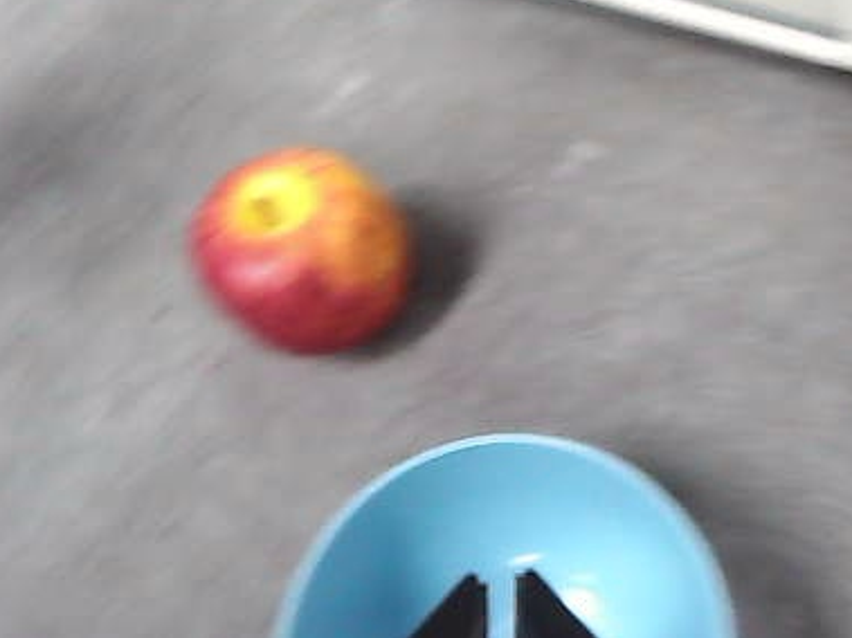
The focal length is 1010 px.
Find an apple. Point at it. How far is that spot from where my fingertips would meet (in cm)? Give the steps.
Where the fingertips would meet: pixel (504, 604), depth ≈ 12.3 cm
Apple: pixel (302, 250), depth ≈ 33.8 cm
Forward = object depth − fingertip depth = 33.8 − 12.3 = 21.5 cm
Right of the fingertips ≈ -6.6 cm
Down from the fingertips ≈ -6.7 cm
Distance = √(forward² + right² + down²) = √(21.5² + (-6.6)² + (-6.7)²) = 23.5 cm
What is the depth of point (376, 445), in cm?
36.1
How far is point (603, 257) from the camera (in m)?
0.37
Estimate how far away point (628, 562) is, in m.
0.29
